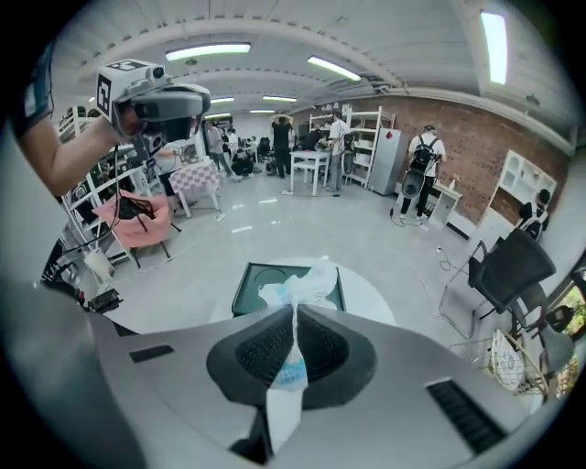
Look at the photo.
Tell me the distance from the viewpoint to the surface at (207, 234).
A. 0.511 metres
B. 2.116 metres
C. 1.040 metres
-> B.
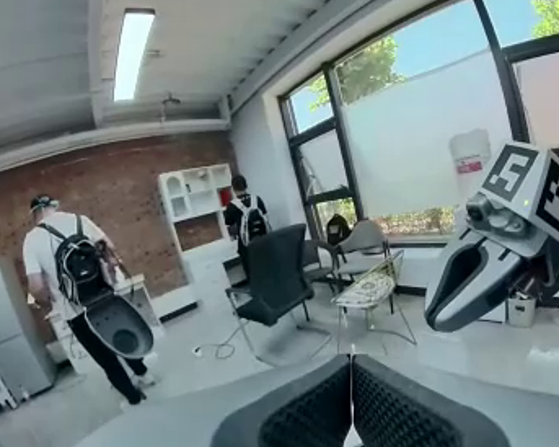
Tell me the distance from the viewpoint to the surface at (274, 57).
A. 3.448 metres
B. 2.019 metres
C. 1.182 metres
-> A.
